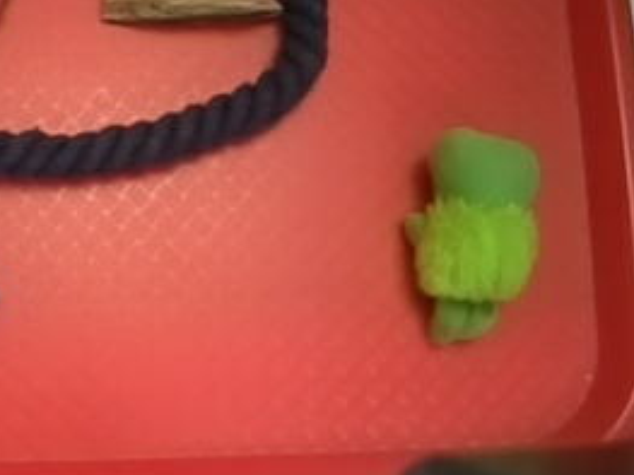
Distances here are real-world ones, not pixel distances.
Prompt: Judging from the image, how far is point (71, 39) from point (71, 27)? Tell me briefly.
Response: Somewhere around 0.005 m.

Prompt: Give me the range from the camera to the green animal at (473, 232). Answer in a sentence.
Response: It's 0.280 m away.

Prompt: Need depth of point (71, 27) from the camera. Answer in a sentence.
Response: I'd estimate 0.282 m.

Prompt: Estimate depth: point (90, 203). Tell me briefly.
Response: Around 0.274 m.

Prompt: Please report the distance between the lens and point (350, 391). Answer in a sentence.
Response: It's roughly 0.292 m from the lens.

